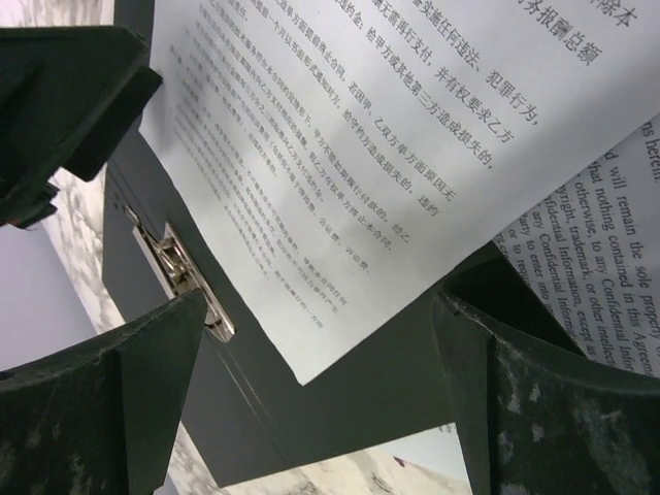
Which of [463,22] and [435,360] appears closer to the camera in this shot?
[463,22]

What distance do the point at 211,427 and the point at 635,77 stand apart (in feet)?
1.43

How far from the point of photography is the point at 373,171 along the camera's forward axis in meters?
0.15

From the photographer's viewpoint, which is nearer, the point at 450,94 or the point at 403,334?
the point at 450,94

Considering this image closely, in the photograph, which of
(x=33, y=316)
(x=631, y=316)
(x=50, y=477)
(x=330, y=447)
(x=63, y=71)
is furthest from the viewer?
(x=33, y=316)

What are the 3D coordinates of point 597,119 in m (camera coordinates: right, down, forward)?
(0.065, -0.032, 0.098)

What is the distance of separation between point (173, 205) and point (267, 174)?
12.3cm

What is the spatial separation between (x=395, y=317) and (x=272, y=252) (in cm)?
8.0

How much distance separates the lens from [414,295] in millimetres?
159

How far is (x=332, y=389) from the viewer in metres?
0.22

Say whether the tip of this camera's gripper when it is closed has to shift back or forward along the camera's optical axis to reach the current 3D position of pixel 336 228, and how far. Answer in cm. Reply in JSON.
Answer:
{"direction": "forward", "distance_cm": 2.8}

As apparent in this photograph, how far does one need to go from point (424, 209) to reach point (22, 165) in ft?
0.48

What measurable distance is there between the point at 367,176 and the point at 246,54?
0.274 feet

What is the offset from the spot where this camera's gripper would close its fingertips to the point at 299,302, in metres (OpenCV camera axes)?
(-0.012, 0.009, 0.068)

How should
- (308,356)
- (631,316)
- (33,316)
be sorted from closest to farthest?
1. (631,316)
2. (308,356)
3. (33,316)

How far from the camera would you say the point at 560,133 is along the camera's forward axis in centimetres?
10.4

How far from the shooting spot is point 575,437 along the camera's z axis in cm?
6.2

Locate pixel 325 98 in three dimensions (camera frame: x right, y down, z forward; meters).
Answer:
(-0.003, -0.059, 0.157)

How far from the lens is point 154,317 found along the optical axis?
117 mm

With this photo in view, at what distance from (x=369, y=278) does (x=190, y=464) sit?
1.685 feet

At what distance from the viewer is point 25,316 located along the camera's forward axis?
71.6 centimetres

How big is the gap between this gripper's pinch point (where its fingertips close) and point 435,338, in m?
0.05

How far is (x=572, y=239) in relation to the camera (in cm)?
11.1

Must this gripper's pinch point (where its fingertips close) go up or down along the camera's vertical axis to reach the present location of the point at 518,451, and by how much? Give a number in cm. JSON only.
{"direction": "down", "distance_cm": 2.2}

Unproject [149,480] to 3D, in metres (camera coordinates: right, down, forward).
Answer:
(-0.049, 0.061, 0.106)

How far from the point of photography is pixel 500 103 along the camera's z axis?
11.2cm

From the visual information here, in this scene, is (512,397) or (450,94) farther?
(450,94)
